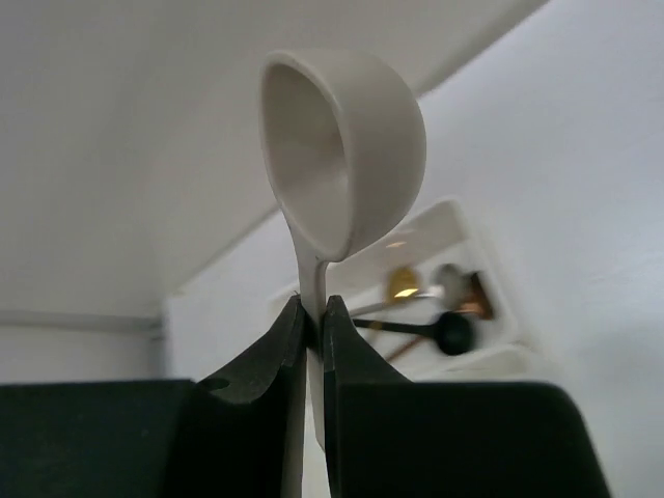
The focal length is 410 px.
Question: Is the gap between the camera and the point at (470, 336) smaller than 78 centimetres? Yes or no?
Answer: yes

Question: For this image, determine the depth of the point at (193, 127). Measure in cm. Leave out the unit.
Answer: 48.0

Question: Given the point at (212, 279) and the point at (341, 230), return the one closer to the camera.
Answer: point at (341, 230)

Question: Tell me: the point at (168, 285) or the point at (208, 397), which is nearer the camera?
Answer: point at (208, 397)

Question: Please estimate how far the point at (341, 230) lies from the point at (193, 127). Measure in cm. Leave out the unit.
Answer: 42.7

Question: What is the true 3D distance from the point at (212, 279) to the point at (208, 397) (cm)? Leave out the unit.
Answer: 73.7

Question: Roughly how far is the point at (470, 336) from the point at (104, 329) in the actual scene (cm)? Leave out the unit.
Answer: 77.0

